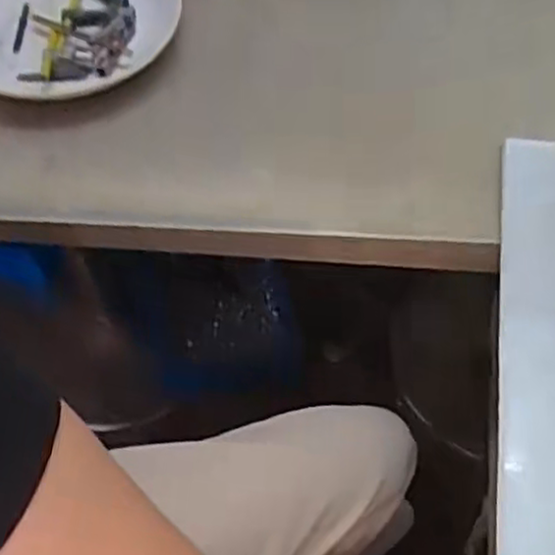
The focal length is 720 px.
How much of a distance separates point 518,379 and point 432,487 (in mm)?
721

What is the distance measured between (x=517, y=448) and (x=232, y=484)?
10.33 inches

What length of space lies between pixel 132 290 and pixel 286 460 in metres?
0.713

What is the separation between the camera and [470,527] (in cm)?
110.5

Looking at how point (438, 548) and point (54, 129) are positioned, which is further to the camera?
point (438, 548)

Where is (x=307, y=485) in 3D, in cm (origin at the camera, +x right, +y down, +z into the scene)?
(2.6, 17.8, 60.9)

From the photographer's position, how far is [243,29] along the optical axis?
71.2 centimetres

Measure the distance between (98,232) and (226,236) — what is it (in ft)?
0.323

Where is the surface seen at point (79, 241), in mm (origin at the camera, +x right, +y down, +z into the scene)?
(-156, -28, 565)

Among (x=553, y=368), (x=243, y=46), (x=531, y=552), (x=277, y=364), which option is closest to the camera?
(x=531, y=552)

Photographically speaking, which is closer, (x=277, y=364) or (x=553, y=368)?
(x=553, y=368)

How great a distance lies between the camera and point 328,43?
0.803 metres

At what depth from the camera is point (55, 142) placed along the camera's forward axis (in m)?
0.580

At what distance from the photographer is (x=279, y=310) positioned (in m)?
1.277

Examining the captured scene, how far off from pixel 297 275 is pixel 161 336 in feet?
0.892

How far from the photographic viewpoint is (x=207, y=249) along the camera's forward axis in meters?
0.572

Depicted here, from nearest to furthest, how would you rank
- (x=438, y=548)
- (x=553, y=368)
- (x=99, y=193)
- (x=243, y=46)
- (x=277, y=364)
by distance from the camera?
(x=553, y=368) → (x=99, y=193) → (x=243, y=46) → (x=438, y=548) → (x=277, y=364)

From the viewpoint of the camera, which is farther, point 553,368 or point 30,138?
point 30,138

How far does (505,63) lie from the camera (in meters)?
0.790

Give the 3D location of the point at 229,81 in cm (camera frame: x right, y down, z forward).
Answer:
(-5.2, -20.6, 77.6)

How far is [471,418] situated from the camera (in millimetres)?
1227

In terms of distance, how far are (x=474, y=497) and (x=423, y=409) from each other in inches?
7.22

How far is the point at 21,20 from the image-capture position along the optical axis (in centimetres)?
63.6
